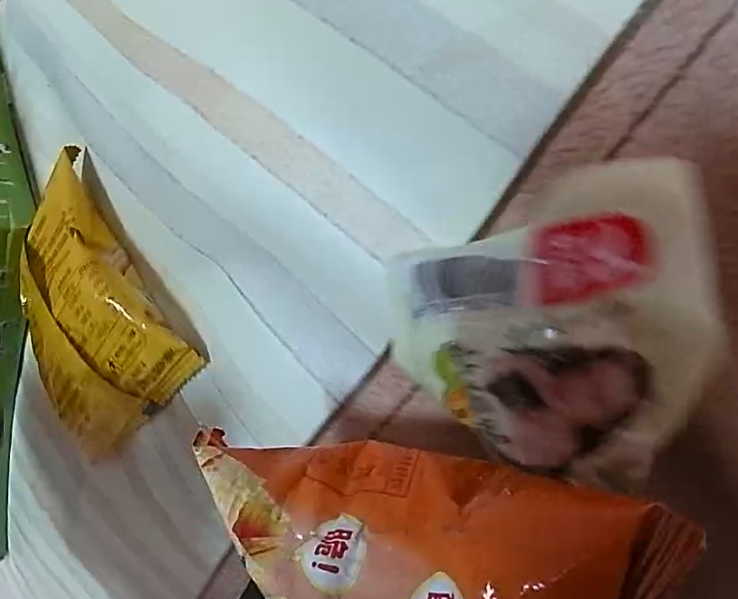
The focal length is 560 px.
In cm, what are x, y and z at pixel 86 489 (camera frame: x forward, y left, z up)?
(26.5, 15.7, -9.5)

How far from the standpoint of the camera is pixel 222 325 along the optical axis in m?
0.173

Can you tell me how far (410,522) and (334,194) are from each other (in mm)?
90

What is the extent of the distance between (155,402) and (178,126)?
9.8 cm

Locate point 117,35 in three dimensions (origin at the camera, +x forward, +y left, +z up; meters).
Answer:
(0.187, 0.100, 0.108)

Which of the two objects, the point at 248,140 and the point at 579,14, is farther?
the point at 248,140

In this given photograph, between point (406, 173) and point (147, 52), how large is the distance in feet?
0.386

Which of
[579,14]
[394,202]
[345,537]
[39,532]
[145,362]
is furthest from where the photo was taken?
[39,532]

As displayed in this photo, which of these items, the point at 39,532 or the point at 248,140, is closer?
the point at 248,140

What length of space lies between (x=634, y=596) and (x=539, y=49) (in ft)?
0.346

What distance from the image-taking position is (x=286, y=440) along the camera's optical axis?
0.541ft

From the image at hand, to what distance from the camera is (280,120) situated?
0.485 ft

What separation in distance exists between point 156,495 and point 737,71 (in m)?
0.248

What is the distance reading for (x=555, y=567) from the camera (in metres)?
0.063

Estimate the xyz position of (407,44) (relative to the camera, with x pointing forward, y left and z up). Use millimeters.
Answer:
(121, -7, 60)

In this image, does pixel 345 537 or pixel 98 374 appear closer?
pixel 345 537

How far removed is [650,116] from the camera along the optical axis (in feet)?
0.342

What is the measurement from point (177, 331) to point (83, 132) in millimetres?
105

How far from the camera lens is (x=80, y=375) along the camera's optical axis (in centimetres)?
19.6

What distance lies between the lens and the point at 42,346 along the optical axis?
0.699 feet

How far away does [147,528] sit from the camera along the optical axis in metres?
0.232

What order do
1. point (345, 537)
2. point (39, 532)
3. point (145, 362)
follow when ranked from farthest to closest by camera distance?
point (39, 532), point (145, 362), point (345, 537)

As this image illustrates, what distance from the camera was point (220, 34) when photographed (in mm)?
154
